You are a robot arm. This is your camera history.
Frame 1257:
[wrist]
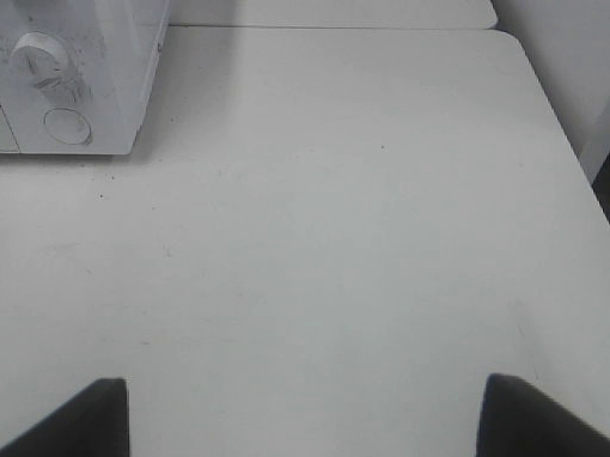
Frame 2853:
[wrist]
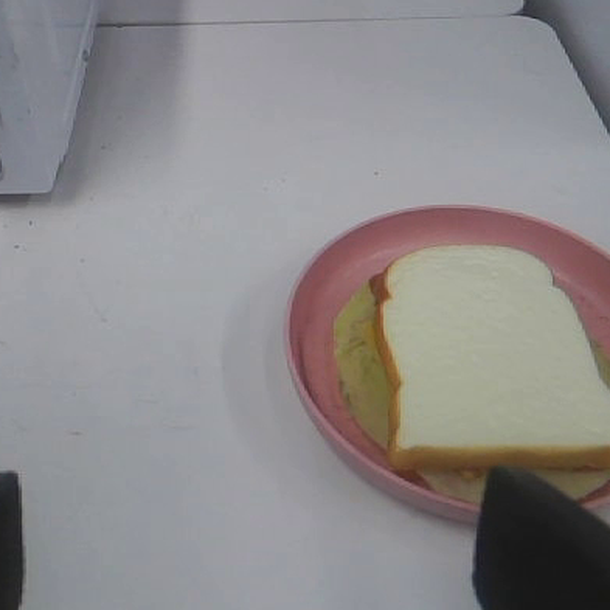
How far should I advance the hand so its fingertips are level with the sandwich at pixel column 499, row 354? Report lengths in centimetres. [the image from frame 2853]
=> 25.3 cm in the pointing direction.
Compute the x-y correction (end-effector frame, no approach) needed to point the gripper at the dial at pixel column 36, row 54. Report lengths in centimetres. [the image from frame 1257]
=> Shift it 18.0 cm to the left and 5.8 cm up.
